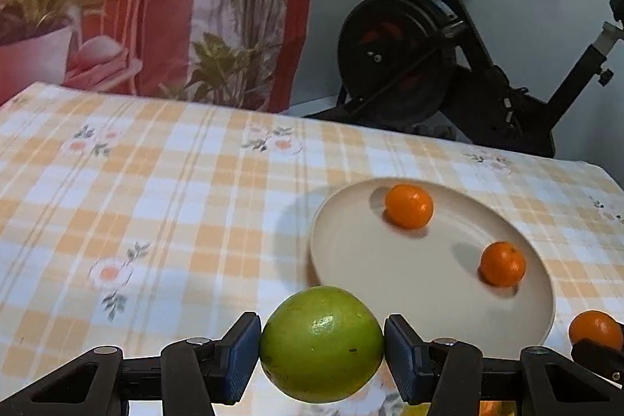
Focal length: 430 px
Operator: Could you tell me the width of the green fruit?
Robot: 42 mm or so.
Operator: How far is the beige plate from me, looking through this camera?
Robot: 312 mm or so.
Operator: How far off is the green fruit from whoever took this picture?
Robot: Close to 136 mm.
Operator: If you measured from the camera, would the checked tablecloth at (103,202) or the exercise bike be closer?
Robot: The checked tablecloth, by the look of it.
